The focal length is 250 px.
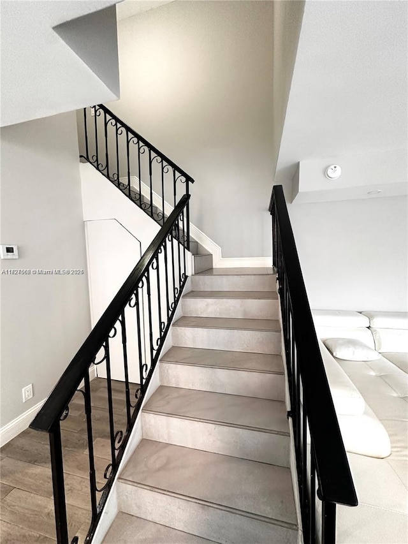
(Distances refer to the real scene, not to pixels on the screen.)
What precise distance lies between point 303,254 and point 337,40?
2.66 m

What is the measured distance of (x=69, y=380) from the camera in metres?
1.02

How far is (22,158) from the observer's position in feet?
7.26

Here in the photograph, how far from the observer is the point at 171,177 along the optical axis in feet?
13.1

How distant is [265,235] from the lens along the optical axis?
3738 millimetres

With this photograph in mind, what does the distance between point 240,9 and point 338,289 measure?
12.9 ft

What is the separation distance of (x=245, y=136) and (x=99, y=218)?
2333 millimetres

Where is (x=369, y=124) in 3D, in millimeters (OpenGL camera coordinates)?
(1273, 1133, -1961)

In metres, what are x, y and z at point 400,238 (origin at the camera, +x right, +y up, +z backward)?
(2.59, 0.45, -3.36)

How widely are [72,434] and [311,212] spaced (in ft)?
12.0

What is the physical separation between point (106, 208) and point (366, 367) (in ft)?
10.7

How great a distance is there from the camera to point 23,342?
220 centimetres

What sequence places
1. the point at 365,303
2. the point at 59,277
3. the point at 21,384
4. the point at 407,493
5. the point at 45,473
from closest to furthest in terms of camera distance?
the point at 407,493
the point at 45,473
the point at 21,384
the point at 59,277
the point at 365,303

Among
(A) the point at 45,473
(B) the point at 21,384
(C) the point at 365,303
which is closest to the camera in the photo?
(A) the point at 45,473

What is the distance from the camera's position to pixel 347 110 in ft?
5.75

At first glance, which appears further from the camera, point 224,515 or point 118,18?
point 118,18

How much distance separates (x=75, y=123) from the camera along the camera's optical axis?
111 inches

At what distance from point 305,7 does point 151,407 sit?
214 centimetres

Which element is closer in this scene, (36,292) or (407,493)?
(407,493)

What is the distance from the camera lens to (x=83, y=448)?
190cm

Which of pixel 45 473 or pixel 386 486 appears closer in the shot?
pixel 386 486

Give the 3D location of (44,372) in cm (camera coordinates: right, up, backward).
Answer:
(-149, -94, -239)

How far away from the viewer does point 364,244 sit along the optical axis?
11.3 feet
